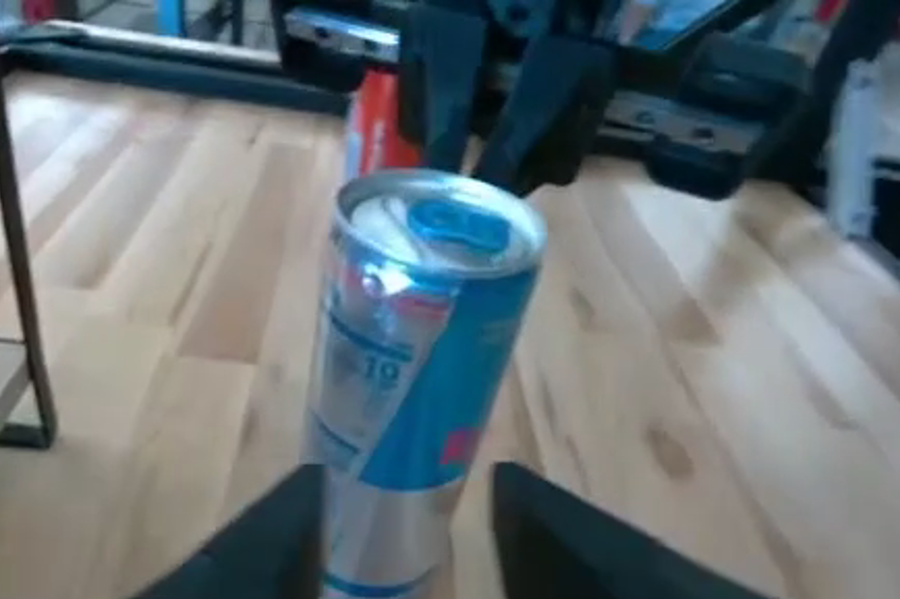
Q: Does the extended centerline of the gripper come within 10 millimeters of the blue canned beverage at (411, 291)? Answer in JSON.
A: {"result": false}
